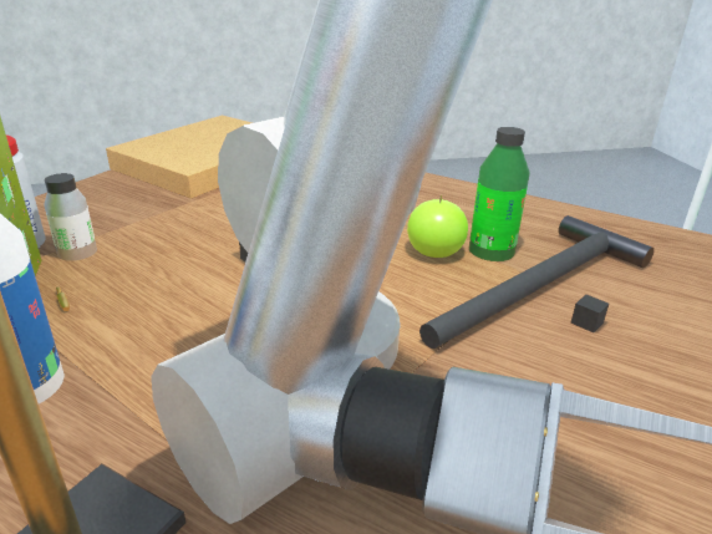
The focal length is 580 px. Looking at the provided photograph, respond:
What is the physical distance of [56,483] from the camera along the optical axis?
0.997 feet

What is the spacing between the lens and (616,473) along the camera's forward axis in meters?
0.419

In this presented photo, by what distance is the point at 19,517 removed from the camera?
375 millimetres

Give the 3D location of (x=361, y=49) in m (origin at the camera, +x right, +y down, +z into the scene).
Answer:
(0.003, -0.103, 0.276)

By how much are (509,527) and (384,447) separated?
0.077 m

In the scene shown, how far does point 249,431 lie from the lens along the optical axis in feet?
1.074

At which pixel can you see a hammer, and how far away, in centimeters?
[537,278], 61.2 centimeters

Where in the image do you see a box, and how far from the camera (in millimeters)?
(177, 156), 878 millimeters

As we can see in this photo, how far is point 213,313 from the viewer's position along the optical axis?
580 mm

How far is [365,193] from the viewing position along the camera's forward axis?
300 millimetres

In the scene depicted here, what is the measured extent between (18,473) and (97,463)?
0.438ft

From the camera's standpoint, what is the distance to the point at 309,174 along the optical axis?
30.0 cm

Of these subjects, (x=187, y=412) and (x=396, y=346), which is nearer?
(x=187, y=412)

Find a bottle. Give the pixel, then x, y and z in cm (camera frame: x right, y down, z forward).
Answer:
[501, 198], at (16.2, -7.6, 64.7)

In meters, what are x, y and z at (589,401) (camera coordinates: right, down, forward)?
(0.125, 0.072, 0.310)

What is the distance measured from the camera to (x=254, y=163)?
1.340 feet

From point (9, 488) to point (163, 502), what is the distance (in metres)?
0.116

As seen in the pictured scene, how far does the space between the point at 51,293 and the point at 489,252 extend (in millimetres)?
485

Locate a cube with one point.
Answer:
(589, 313)

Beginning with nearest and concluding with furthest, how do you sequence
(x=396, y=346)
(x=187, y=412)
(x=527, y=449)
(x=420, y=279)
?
(x=527, y=449)
(x=187, y=412)
(x=396, y=346)
(x=420, y=279)
